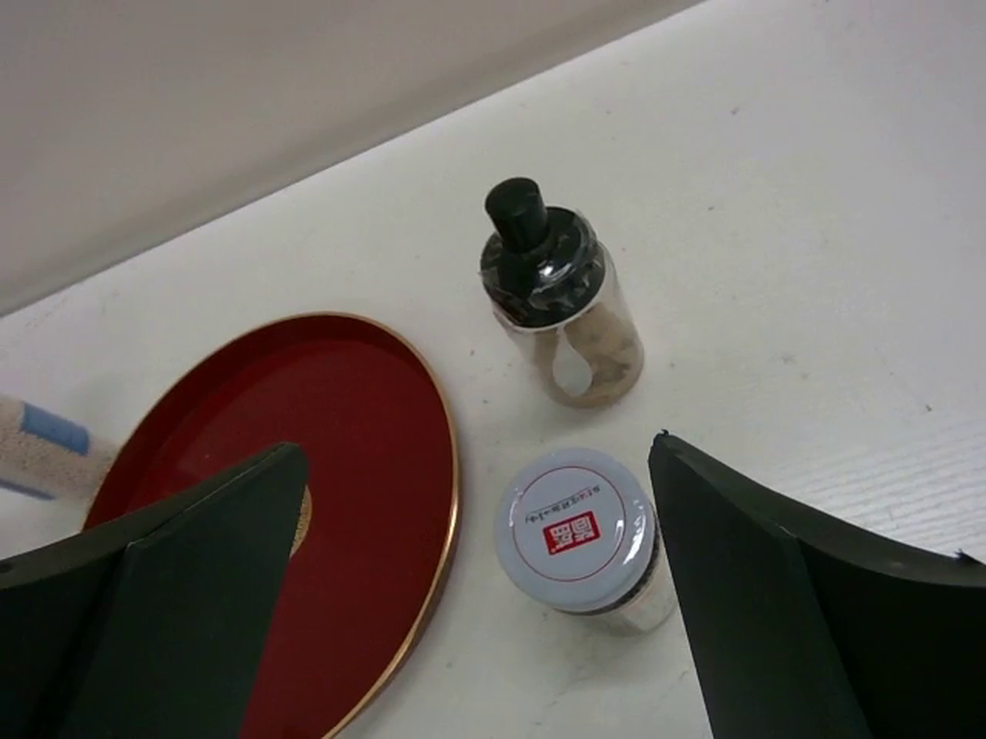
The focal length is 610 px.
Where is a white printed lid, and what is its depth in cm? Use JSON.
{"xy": [576, 527], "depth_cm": 22.6}
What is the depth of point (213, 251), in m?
0.591
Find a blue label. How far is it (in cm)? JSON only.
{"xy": [42, 424], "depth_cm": 42.4}
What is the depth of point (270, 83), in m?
0.535
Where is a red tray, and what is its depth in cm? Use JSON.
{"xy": [336, 385], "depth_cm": 43.6}
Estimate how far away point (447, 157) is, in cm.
52.0
